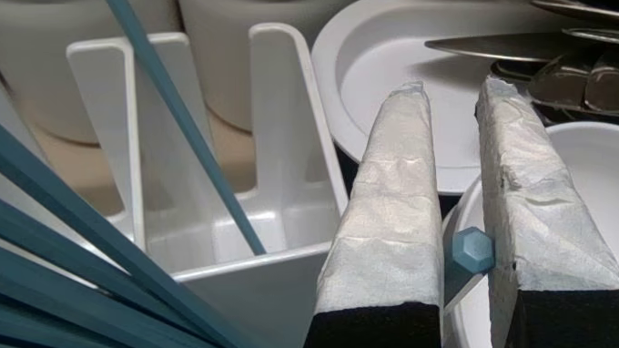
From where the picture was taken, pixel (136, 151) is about 21.1 cm away.
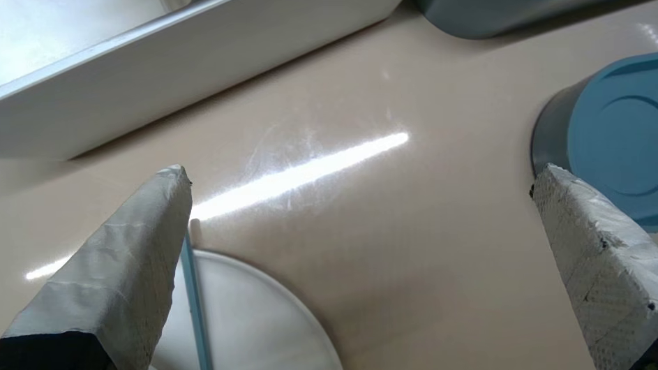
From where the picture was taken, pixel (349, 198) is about 32.1 cm away.
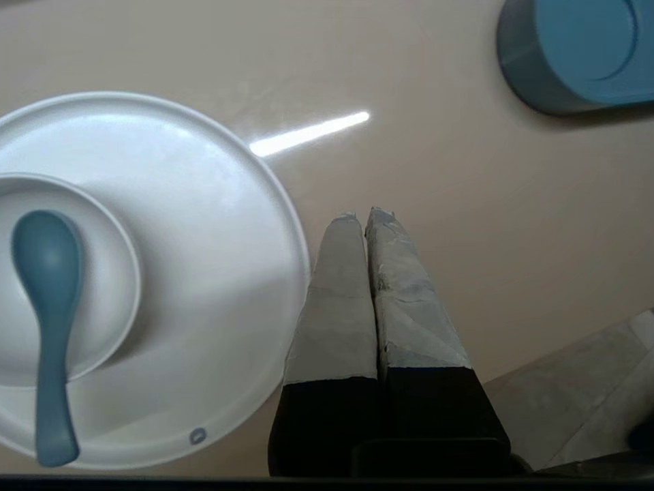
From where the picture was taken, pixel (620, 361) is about 122.6 cm away.
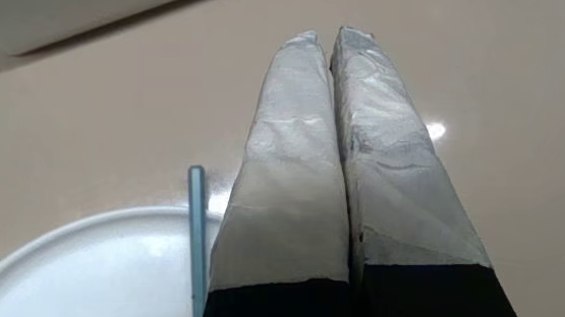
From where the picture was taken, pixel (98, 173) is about 33.0 cm away.
